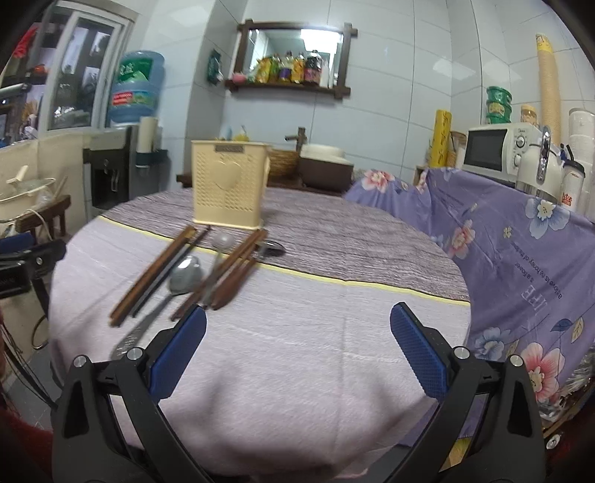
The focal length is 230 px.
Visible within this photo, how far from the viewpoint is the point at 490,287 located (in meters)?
0.471

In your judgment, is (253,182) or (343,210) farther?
(343,210)

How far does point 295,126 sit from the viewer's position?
126.7cm

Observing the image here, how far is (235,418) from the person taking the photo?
0.105 m

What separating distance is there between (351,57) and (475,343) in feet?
5.103

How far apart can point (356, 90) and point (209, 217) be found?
4.089ft

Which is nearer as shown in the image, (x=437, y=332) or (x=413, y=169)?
(x=437, y=332)

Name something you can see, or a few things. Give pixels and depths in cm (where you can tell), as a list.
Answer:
- flowered purple cloth [521, 252]
- cream perforated utensil holder [230, 185]: 37.4 cm
- smaller spoon [222, 241]: 32.2 cm
- microwave [498, 148]
- large metal spoon [184, 276]: 22.1 cm

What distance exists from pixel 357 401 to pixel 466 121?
4.708 feet

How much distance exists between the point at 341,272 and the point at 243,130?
1.258 metres

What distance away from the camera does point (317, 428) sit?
0.104 m

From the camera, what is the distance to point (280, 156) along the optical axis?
96.2cm

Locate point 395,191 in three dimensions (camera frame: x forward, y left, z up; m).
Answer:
(0.868, -0.401, 0.200)

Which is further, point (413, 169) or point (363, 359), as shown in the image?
point (413, 169)

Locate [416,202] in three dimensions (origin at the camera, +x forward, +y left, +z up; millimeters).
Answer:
(902, -522, 165)

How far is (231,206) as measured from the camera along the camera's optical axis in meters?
0.391

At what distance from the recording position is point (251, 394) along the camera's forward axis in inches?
4.88

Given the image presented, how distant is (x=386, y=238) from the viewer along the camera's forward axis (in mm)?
447
